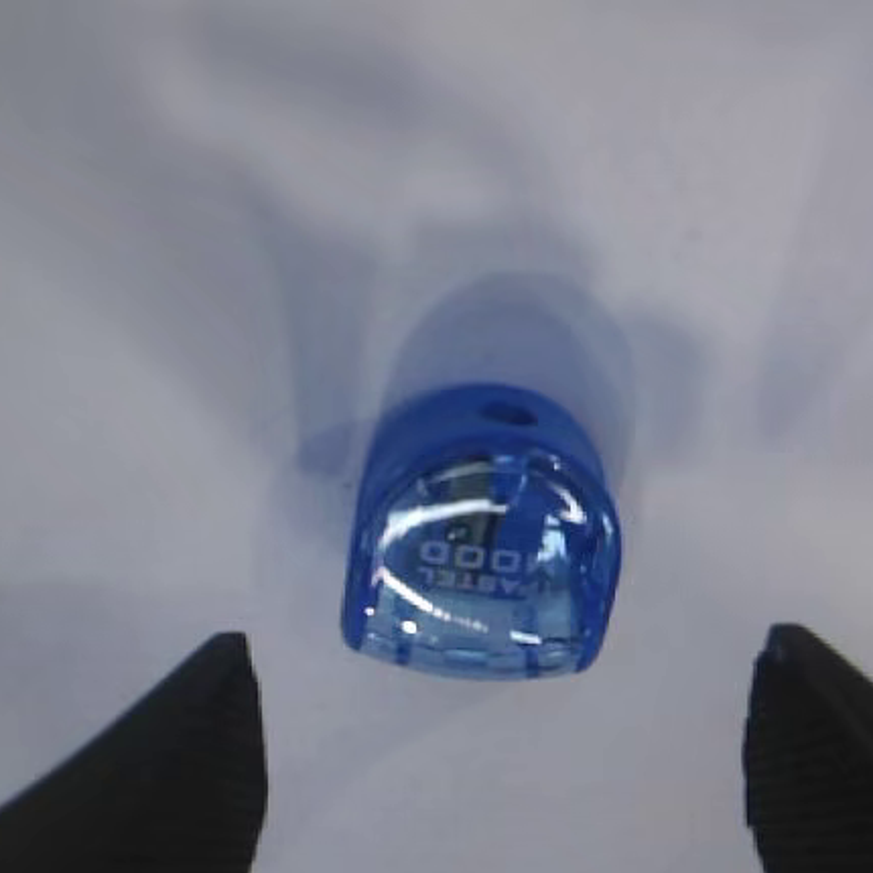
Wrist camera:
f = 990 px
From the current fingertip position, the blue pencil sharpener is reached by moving 0.2 cm left, 0.7 cm up and 1.3 cm forward.
